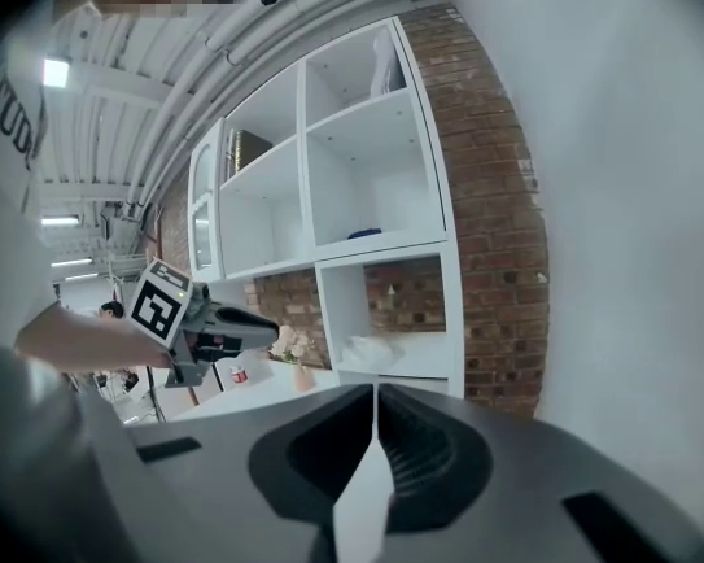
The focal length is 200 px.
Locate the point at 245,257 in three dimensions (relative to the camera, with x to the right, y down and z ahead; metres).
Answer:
(-0.407, -0.093, 0.712)

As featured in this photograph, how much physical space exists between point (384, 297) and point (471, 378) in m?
0.439

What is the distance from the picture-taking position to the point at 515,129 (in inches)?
16.81

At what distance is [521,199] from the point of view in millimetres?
458

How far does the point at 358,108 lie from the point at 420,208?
316mm

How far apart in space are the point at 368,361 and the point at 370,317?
1.090 ft

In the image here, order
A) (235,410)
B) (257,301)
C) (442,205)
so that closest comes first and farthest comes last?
(442,205) < (235,410) < (257,301)

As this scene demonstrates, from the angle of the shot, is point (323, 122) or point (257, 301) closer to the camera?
point (323, 122)

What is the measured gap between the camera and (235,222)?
67.9 cm

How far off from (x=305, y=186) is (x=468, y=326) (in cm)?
63.8

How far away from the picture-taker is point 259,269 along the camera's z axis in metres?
0.540

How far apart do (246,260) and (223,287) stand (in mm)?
288

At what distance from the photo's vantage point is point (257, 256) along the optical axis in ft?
2.491

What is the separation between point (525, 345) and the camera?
489 millimetres

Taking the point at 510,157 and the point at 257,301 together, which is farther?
the point at 257,301

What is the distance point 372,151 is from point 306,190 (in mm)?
262

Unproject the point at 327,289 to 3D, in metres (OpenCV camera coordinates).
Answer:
(-0.057, 0.019, 0.449)

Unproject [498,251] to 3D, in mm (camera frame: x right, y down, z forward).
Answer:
(454, -100, 512)

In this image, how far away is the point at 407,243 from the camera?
34.0 cm

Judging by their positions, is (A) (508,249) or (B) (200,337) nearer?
(B) (200,337)

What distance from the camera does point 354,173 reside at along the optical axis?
24.22 inches

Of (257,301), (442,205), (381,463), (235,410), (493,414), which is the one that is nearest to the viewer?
(493,414)

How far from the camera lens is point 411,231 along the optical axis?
13.17 inches
